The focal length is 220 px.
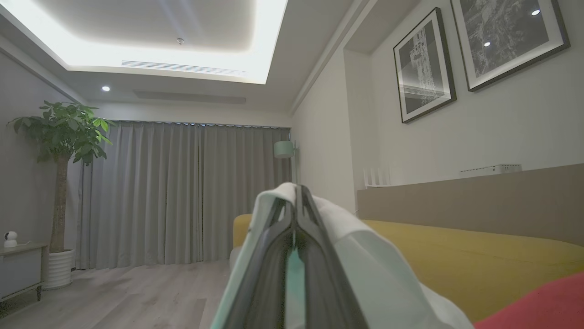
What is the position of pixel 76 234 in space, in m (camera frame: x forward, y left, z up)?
(2.751, 2.774, -0.779)

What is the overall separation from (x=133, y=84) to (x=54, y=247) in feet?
6.73

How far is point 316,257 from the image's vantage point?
69 millimetres

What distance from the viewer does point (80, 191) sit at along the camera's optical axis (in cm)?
288.6

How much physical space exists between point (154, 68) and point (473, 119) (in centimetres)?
302.0

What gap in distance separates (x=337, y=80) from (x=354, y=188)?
1034 millimetres

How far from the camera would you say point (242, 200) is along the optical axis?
134.68 inches

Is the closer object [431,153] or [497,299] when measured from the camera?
[497,299]

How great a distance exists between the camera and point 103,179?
9.812ft

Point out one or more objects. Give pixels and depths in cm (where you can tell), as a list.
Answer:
- plant [64, 137]: 217.8 cm
- garment [365, 256]
- grey curtains [182, 192]: 322.4 cm

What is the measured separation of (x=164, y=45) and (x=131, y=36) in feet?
0.96

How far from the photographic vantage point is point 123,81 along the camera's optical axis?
2701 millimetres

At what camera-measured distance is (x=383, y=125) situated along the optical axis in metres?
1.87

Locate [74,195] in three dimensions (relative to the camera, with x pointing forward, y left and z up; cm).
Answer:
(279.6, 283.5, -28.3)

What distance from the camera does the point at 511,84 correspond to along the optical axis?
0.98 meters

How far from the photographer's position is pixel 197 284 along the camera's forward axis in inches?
86.55

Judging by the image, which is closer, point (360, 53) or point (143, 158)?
point (360, 53)

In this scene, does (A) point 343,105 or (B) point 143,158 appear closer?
(A) point 343,105
